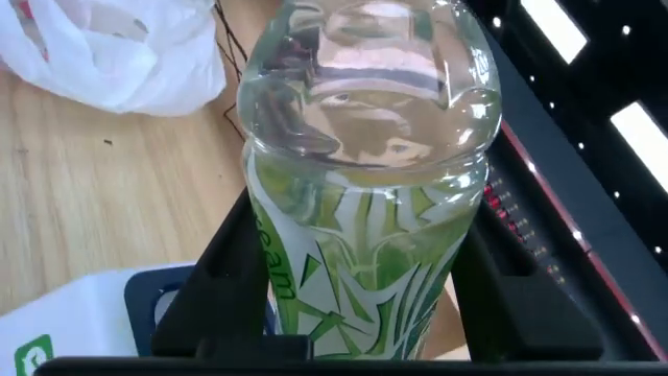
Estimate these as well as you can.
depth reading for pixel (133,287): 144 mm.
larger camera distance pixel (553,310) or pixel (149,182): Pixel (149,182).
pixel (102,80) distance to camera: 225 mm.
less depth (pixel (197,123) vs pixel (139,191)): Pixel (139,191).
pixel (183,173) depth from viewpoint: 319 mm.
